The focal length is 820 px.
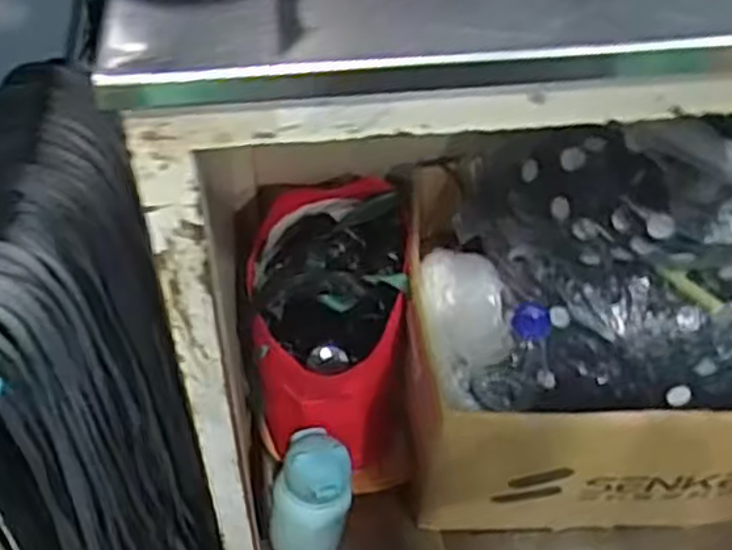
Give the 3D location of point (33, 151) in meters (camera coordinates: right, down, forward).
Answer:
(-0.164, -0.060, 0.400)

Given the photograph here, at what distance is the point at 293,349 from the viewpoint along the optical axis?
2.508 feet

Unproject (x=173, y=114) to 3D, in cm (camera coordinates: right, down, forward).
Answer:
(-7.2, -5.8, 30.9)

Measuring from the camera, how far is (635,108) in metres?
0.33

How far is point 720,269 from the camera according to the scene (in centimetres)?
74.1

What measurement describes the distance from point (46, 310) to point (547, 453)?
0.55 m

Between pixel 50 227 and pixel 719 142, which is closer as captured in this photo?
pixel 50 227

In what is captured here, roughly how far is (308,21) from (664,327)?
0.53 m

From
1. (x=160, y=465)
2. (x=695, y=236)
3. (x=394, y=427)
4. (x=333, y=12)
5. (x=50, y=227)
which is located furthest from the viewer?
(x=394, y=427)

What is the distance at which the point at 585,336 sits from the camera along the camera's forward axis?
0.76 m

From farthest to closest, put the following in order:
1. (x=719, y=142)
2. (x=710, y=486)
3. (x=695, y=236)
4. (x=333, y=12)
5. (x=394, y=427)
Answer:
(x=394, y=427)
(x=710, y=486)
(x=695, y=236)
(x=719, y=142)
(x=333, y=12)

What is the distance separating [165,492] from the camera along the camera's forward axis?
1.760 feet

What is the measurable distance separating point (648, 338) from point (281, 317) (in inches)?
13.09

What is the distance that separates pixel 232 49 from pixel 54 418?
17.9 centimetres

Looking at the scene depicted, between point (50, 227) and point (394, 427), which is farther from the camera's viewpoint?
point (394, 427)

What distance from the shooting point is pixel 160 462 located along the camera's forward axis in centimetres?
51.8

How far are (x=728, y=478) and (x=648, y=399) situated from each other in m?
0.16

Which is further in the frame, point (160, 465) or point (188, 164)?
point (160, 465)

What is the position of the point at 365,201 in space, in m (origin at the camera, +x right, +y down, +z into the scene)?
(-0.004, -0.072, 0.867)

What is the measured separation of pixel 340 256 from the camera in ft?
2.75

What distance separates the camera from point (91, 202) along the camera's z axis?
1.369 ft

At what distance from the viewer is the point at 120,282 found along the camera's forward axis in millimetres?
438

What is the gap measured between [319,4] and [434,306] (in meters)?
0.54
